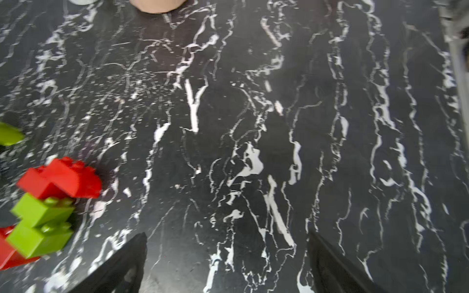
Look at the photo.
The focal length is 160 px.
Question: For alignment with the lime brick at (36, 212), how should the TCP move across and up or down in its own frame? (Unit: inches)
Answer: To line the gripper up with the lime brick at (36, 212) in its own frame, it should move 7.3 in left and 1.3 in down.

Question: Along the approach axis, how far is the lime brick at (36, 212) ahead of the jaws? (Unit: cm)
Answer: That'd be 5.2 cm.

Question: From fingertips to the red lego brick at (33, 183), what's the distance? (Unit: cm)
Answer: Roughly 21.4 cm.

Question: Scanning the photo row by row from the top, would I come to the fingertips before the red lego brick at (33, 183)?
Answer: No.

